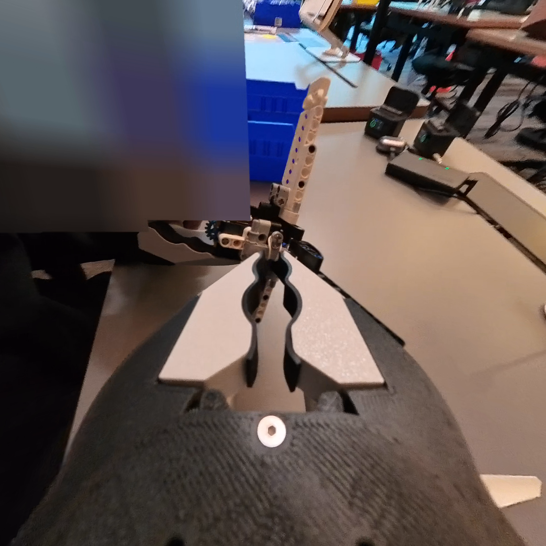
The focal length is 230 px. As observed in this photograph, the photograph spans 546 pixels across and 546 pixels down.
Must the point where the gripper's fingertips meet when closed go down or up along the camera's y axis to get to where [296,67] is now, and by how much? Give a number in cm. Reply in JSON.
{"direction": "up", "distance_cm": 72.3}

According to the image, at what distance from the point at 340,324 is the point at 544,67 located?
7.467 feet

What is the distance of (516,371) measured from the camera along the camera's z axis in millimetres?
239

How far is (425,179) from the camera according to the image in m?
0.414

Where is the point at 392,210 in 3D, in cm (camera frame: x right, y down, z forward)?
(20.5, -10.8, 39.5)

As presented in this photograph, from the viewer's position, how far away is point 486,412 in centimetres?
21.5

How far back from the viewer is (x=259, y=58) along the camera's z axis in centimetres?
88.3

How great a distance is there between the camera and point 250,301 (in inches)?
3.84

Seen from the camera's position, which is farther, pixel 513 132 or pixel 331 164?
pixel 513 132

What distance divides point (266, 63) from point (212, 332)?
109.3 cm

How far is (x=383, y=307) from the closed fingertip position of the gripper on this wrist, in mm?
193

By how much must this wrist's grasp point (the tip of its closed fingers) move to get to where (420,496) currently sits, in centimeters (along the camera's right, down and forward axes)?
(2.6, 5.5, -11.1)

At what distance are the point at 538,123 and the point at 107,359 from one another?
426.2 cm

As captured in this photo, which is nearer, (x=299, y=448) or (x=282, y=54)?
(x=299, y=448)

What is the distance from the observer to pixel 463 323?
27.1 cm

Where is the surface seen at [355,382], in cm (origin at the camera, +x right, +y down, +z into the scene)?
(2.3, 3.0, 6.4)

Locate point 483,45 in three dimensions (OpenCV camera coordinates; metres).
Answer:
(1.382, -1.498, 1.507)

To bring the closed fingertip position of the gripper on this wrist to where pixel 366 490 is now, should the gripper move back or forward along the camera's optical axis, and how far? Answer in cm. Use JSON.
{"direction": "back", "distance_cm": 11.1}

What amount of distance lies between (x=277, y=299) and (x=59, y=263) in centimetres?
31.3

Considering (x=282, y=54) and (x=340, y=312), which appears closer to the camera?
(x=340, y=312)

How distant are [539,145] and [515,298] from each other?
309.5 centimetres

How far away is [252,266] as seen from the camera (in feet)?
0.372

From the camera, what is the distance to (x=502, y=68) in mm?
1439

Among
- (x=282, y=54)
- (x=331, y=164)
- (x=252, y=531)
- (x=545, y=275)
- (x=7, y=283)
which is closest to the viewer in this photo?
(x=252, y=531)

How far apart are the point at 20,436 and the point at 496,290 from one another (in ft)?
1.709

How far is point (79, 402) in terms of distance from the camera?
0.206 m

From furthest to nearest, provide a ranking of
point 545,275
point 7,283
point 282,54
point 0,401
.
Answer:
point 282,54, point 545,275, point 7,283, point 0,401
